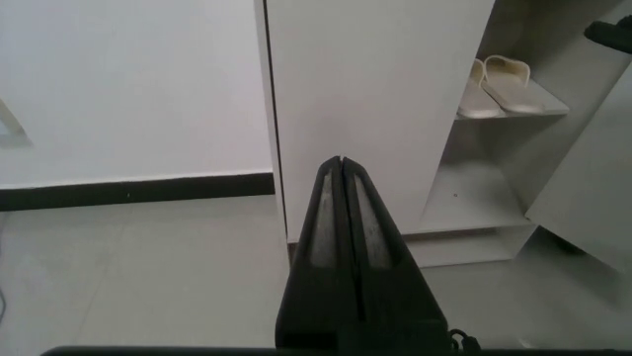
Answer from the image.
The range offset of pixel (349, 139) beyond pixel (354, 45) is 0.09 m.
How much farther pixel (502, 268) is than pixel (595, 74) from the camera: 0.23 m.
Measured in 3D, the distance from pixel (139, 241) to pixel (502, 268) is 0.83 m.
The camera sees pixel (139, 241) at a depth of 0.76 m.
From where the picture was taken, pixel (586, 26) is about 0.50 m away.
